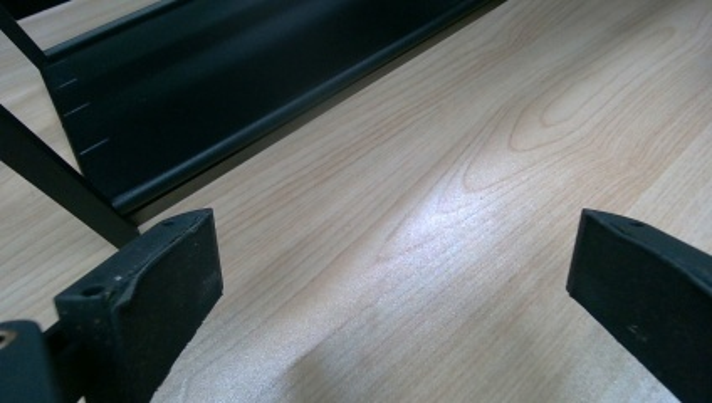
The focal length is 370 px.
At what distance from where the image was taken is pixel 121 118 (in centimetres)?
26.8

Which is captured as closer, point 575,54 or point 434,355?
point 434,355

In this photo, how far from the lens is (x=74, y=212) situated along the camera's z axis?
0.636 ft

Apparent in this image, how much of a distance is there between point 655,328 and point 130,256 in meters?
0.106

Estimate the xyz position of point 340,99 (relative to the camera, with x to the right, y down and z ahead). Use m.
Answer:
(-0.012, -0.074, 0.263)

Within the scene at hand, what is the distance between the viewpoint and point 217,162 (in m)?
0.237

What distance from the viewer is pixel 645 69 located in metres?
0.241

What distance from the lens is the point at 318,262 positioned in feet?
0.622

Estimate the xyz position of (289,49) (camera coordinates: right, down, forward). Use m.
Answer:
(-0.053, -0.123, 0.293)

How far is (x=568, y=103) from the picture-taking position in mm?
231

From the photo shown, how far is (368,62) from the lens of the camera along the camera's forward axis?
268 mm

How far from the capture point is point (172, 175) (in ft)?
0.743

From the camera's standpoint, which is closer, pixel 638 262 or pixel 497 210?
pixel 638 262

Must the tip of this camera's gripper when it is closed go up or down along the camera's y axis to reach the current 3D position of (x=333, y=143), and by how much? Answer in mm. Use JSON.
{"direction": "up", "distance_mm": 46}

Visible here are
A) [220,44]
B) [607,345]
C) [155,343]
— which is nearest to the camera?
[155,343]

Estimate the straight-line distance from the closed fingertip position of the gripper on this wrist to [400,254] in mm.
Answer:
77

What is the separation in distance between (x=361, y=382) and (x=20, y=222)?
0.761ft

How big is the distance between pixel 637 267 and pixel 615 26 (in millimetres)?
285

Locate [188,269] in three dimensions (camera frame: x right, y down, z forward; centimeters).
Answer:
(-3.7, 1.5, 8.0)

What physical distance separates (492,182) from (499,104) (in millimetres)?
67

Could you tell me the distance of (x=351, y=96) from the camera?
10.44 inches

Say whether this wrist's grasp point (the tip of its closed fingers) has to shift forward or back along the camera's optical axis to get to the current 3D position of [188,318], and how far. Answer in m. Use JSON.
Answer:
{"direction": "back", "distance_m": 0.033}

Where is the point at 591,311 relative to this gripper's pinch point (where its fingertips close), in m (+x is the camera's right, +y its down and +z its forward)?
(0.050, 0.020, -0.023)

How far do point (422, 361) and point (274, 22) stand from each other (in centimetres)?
30.4

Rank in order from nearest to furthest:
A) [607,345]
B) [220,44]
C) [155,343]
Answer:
[155,343]
[607,345]
[220,44]

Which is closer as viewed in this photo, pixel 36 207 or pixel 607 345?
pixel 607 345

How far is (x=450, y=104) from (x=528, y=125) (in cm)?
5.1
